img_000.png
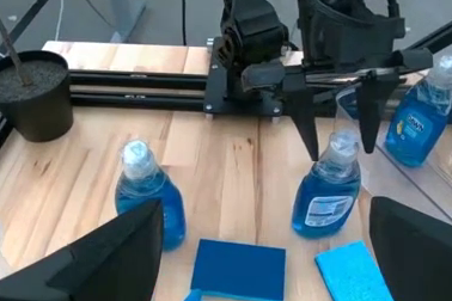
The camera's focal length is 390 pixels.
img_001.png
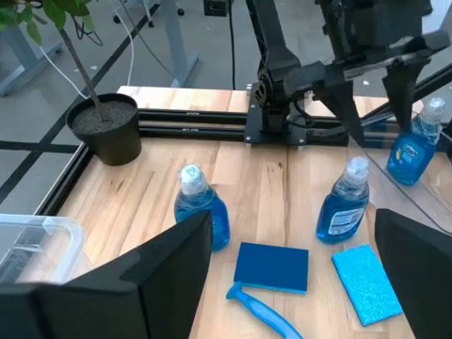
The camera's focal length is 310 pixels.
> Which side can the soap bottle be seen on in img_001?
Right.
